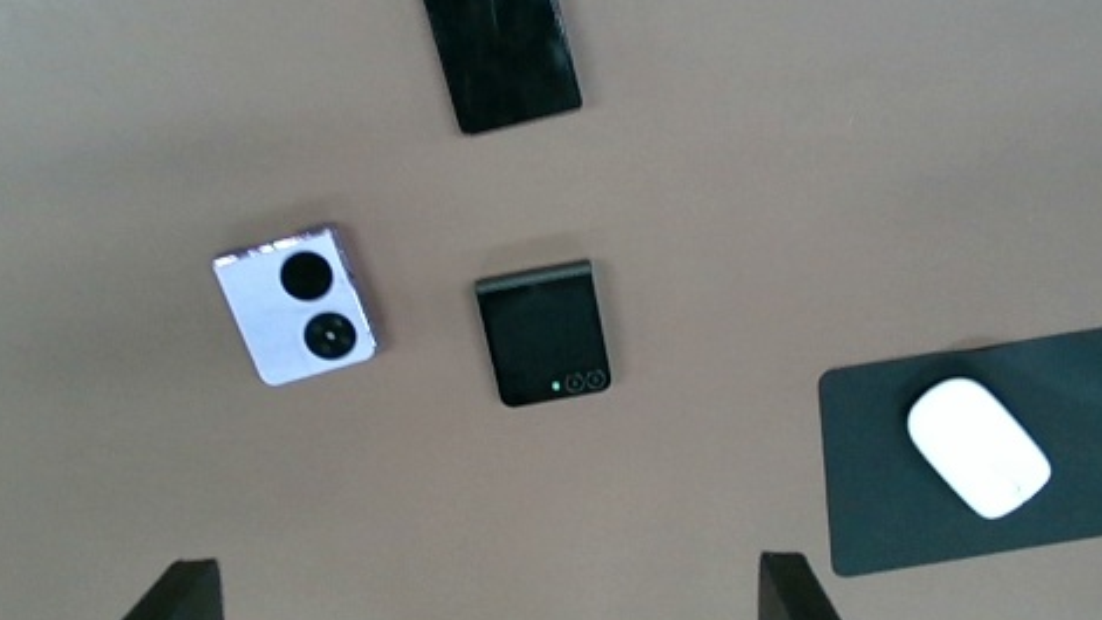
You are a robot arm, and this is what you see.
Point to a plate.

This image doesn't seem to have a plate in it.

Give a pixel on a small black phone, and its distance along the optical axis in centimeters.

(x=546, y=335), 55.4 cm

